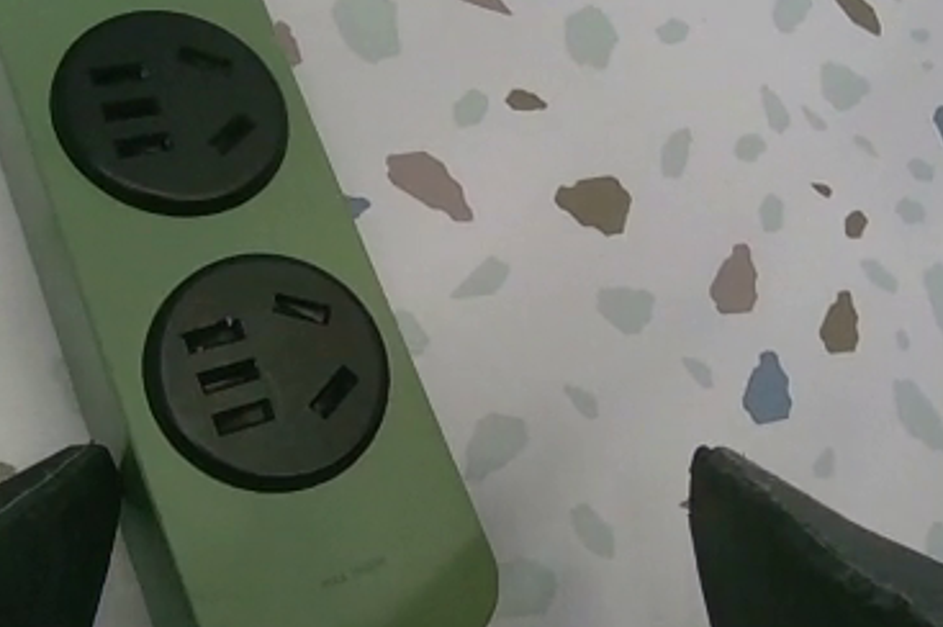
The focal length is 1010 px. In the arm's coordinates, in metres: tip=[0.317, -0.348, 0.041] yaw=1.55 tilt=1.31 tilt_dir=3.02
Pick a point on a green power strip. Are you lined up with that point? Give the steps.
Green power strip: at (312, 553)
Spot straight below the gripper: (400, 469)
Offset right in the picture ≈ -0.012 m
Offset up in the picture ≈ -0.013 m
Picture right, in the arm's axes = (cos(yaw), sin(yaw)) = (cos(1.55), sin(1.55)) = (0.021, 1.000)
Picture up, in the arm's axes = (-sin(yaw), cos(yaw)) = (-1.000, 0.021)
Move = offset right * picture right + offset up * picture up = -0.012 * (0.021, 1.000) + (-0.013) * (-1.000, 0.021) = (0.013, -0.012) m
Target = tip + move = (0.317, -0.348) + (0.013, -0.012) = (0.330, -0.360) m
Distance to move = sqrt(0.013^2 + (-0.012)^2) = 0.018 m
Lined up (within 0.02 m)? 0.018 < 0.02, so yes
